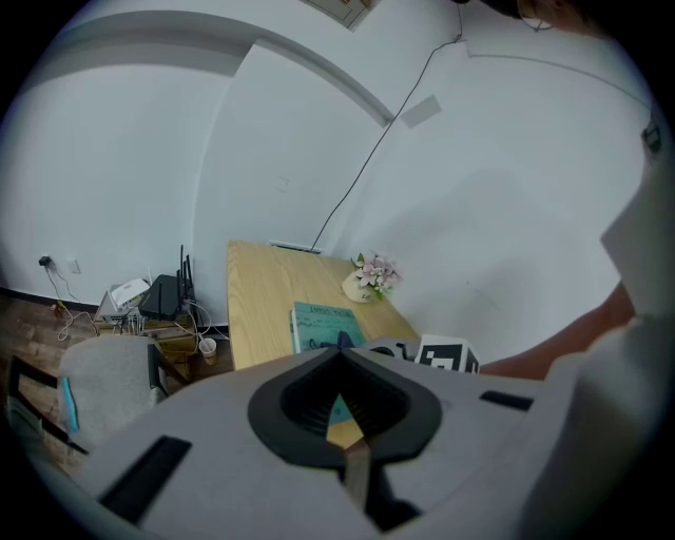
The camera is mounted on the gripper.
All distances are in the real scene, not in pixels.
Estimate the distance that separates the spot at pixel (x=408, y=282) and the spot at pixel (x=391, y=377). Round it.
Around 63 cm

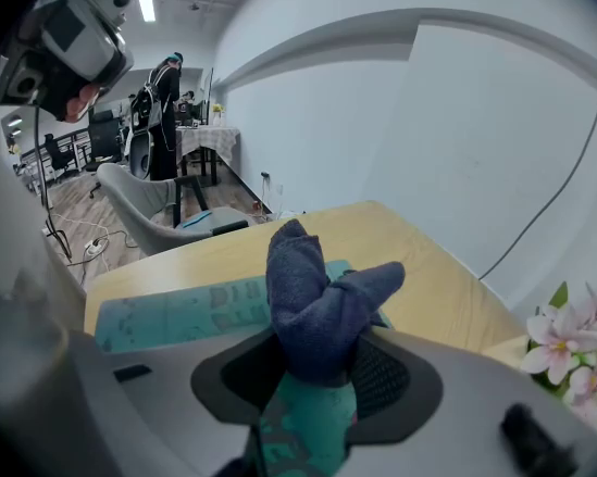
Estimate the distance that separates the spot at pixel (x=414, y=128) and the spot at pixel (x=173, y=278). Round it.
Around 73 cm

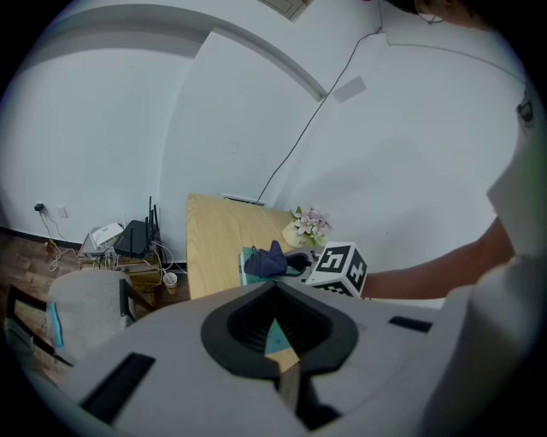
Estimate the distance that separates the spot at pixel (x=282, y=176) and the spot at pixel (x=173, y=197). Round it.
Around 66 cm

